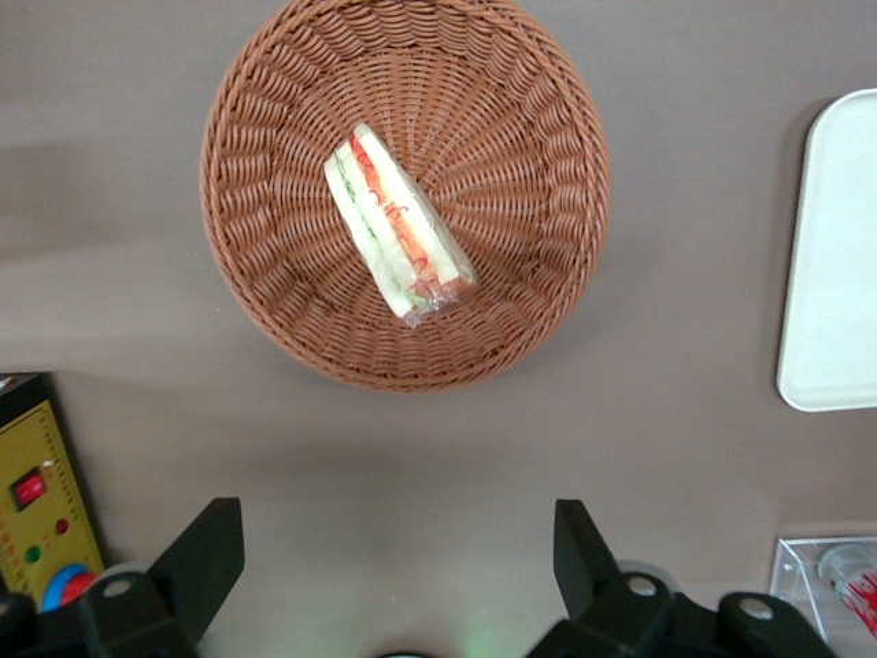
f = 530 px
I need to know whether the sandwich is less than 400 mm from the hand's fingertips. Reply YES or NO.
YES
Q: lateral offset of the round reddish-brown basket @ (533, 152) from the end effector's fingertips. Use a full sentence.
The side offset from the fingertips to the round reddish-brown basket works out to 84 mm right.
Tell me how much farther the gripper must advance to line up with the round reddish-brown basket. Use a full sentence.
Only counting the approach direction, the round reddish-brown basket is forward of the fingertip plane by 272 mm.
